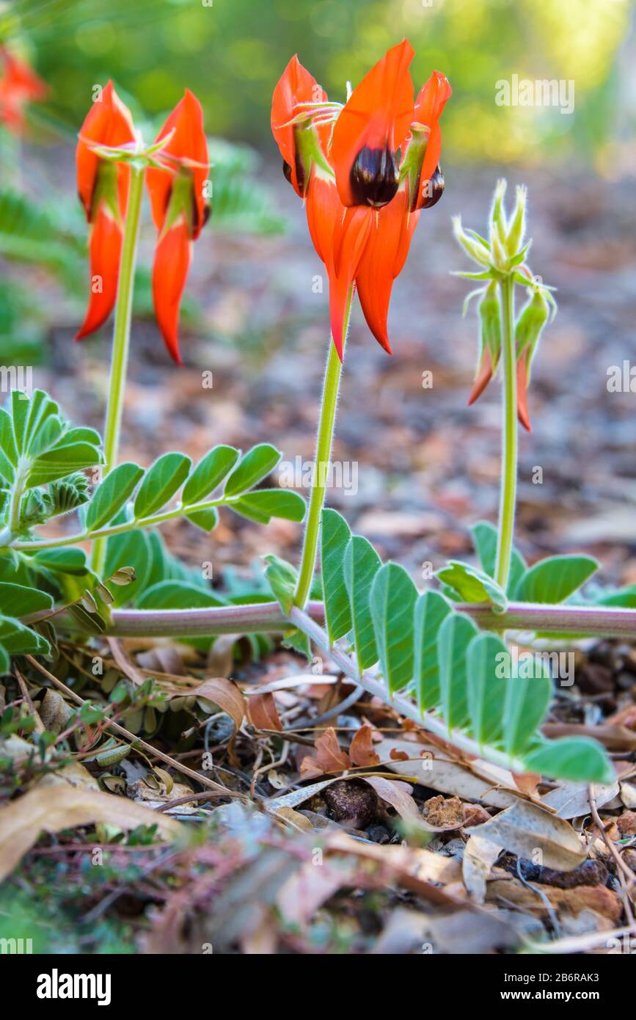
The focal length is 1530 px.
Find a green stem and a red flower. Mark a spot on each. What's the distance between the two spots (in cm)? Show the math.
Green stem: at (119, 337), depth ≈ 45.4 cm
Red flower: at (361, 175), depth ≈ 37.5 cm
Difference across the image ≈ 7.6 cm
Depth difference = 45.4 - 37.5 = 7.9 cm
Distance = √(difference across the image² + depth difference²) = √(7.6² + 7.9²) = 11.0 cm
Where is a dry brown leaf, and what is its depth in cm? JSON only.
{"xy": [452, 774], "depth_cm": 44.6}
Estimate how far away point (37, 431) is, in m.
0.396
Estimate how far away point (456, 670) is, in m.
0.362
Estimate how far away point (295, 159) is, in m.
0.394
